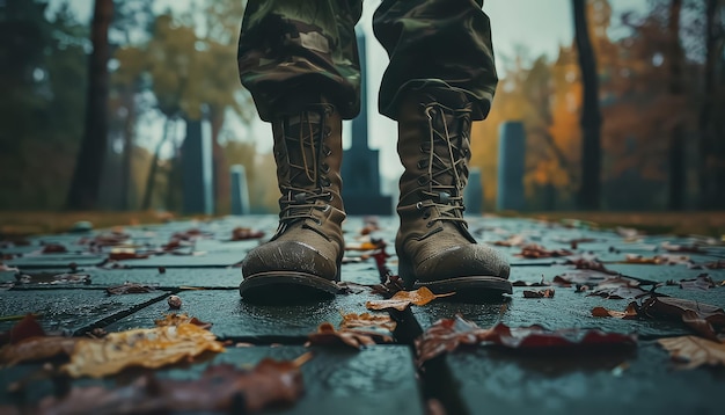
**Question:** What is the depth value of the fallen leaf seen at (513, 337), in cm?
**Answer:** 56.8

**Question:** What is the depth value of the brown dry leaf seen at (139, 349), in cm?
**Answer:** 55.2

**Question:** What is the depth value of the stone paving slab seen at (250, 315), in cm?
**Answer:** 68.8

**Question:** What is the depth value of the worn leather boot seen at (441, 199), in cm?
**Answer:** 85.9

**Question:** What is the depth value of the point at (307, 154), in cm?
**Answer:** 86.0

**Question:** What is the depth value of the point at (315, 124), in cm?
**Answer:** 86.5

